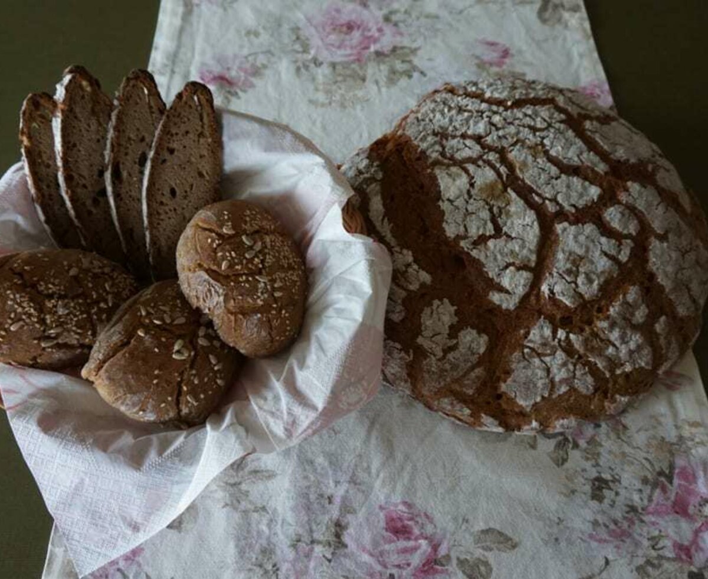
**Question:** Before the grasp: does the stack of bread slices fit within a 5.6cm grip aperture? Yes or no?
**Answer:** No

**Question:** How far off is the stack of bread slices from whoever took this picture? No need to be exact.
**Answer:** 70cm

